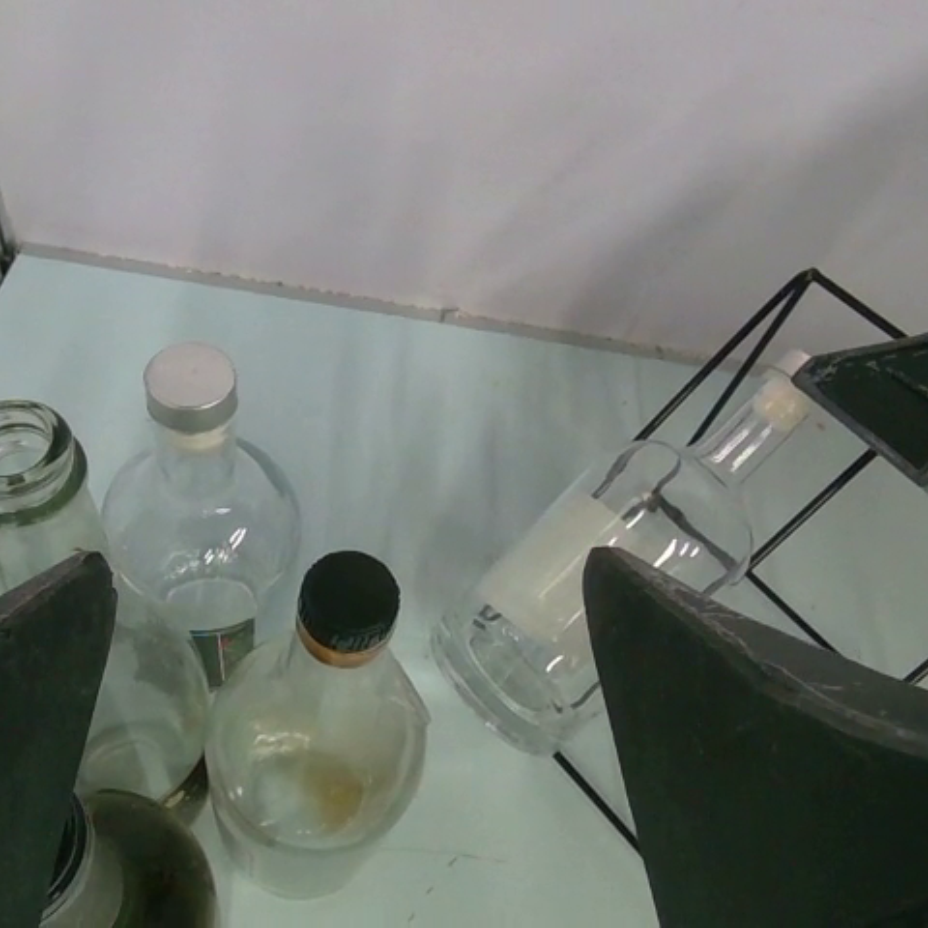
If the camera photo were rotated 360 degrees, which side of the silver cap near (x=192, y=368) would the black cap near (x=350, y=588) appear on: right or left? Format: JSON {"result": "right"}
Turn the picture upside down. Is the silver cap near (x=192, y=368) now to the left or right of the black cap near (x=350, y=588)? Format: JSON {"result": "right"}
